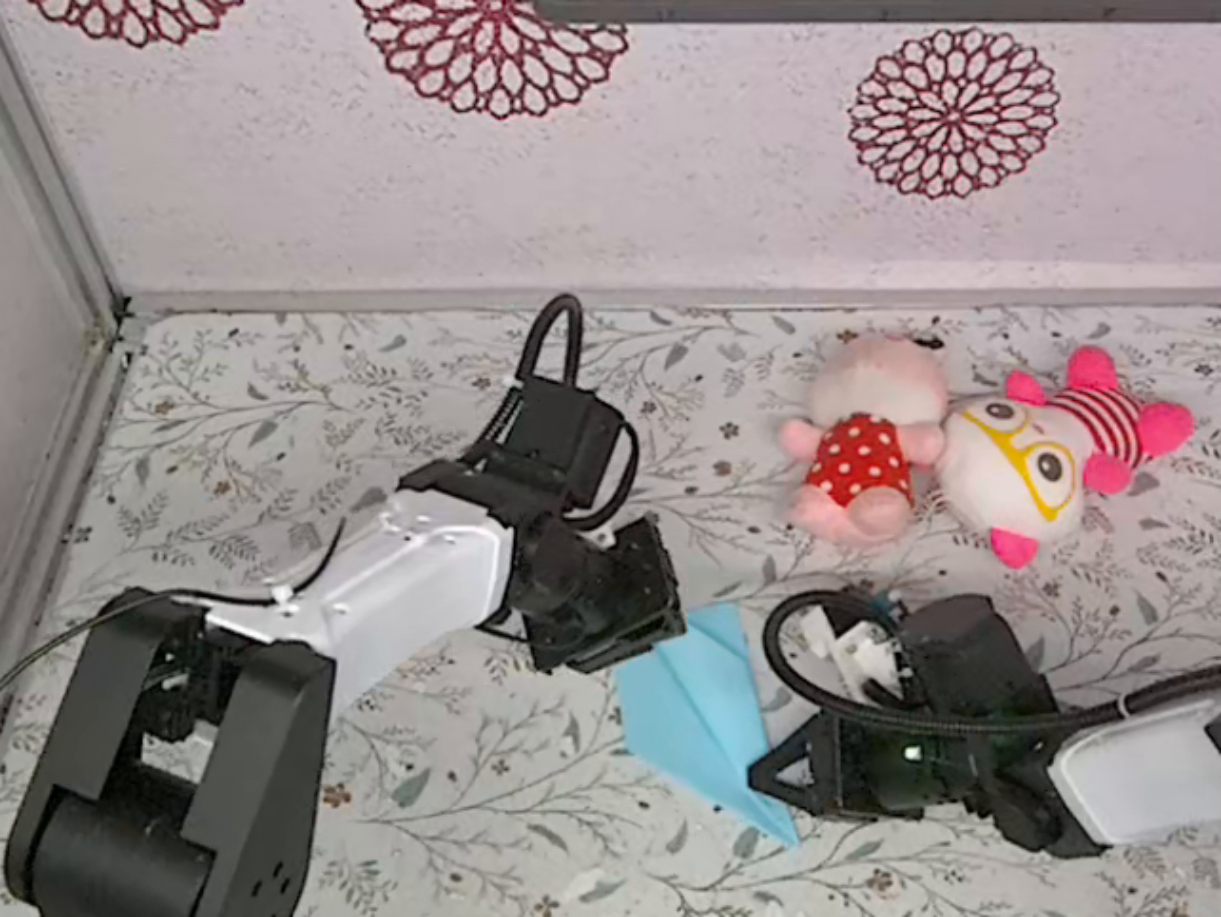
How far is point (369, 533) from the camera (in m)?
0.650
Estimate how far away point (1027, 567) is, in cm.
105.1
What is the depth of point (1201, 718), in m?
0.622
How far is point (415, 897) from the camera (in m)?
0.902
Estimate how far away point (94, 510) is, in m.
1.109
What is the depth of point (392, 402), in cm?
116.9
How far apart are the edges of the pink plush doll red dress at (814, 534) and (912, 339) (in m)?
0.175
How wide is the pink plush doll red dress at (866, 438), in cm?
10.9
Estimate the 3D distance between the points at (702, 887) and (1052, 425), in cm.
42.3
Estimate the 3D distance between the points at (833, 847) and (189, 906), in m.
0.510
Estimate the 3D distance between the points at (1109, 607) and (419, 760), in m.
0.508
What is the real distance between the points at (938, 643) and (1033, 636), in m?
0.248
